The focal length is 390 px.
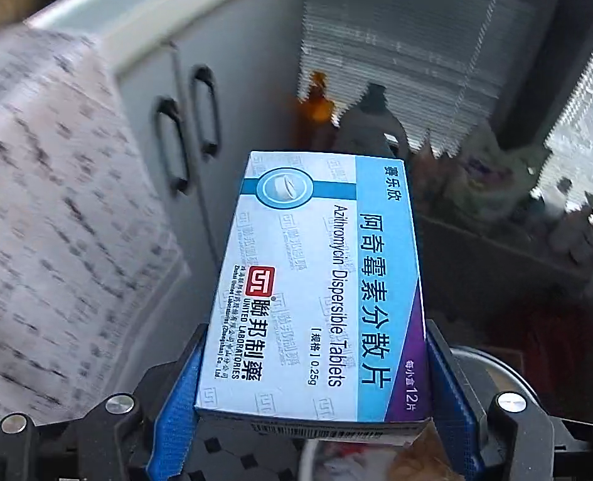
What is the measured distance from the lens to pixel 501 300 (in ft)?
3.111

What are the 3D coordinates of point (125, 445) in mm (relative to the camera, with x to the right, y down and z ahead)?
(-36, 43, 66)

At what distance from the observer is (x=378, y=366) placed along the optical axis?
10.0 cm

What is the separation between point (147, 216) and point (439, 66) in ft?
2.083

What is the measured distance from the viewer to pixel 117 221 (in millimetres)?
294

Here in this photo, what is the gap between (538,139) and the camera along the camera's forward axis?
688 mm

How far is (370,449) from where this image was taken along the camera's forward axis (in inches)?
17.73

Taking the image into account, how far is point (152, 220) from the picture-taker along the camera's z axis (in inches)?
13.49

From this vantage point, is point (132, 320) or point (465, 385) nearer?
point (465, 385)

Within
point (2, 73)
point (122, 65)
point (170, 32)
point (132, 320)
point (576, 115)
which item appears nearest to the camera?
point (2, 73)

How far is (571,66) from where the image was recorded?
1.769 feet

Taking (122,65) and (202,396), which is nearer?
(202,396)

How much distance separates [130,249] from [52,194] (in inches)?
4.56

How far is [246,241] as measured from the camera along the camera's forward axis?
12.7 cm

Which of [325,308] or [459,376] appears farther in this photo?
[325,308]

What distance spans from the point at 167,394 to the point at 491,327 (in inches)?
45.06

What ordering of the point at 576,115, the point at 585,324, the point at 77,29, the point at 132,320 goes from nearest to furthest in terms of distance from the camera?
the point at 77,29 → the point at 132,320 → the point at 576,115 → the point at 585,324

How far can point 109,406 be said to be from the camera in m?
0.074

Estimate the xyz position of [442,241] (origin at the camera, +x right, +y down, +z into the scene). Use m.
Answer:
(0.344, 0.004, 0.870)

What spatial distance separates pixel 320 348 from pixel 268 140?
56.8 cm

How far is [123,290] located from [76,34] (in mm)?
225

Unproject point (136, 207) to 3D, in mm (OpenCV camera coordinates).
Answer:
(-138, -28, 312)

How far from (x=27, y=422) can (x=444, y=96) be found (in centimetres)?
82.9
